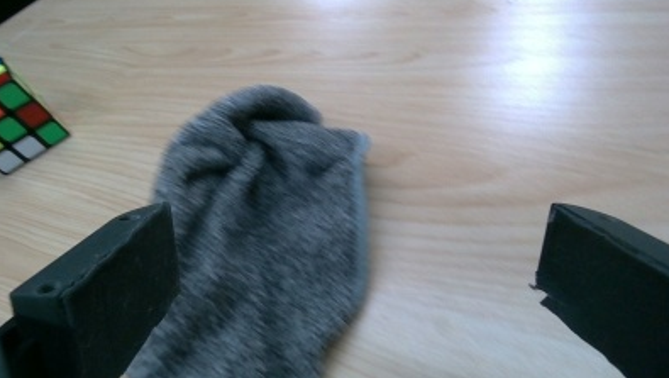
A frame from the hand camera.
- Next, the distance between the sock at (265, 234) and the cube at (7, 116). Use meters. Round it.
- 0.24 meters
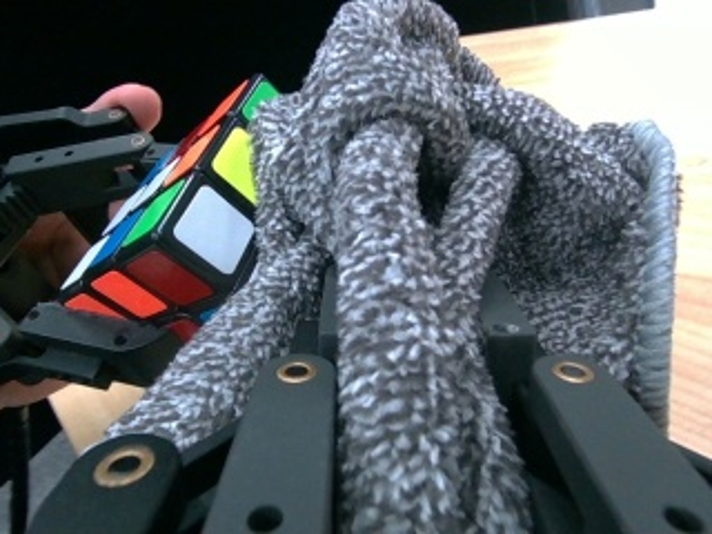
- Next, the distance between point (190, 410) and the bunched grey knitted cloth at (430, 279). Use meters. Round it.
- 0.04 meters
